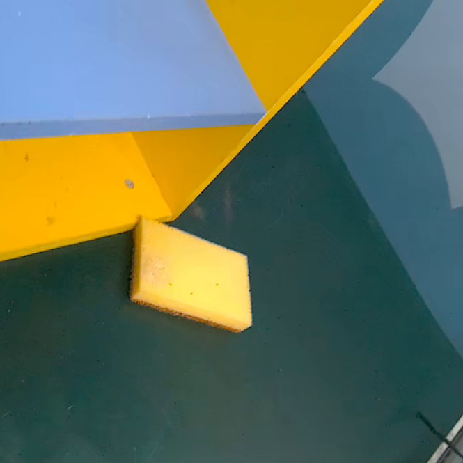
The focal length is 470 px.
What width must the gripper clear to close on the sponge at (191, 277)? About 7.3 cm.
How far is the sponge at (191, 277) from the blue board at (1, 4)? About 23.2 cm.
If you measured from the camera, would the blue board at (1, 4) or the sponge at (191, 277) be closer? The blue board.
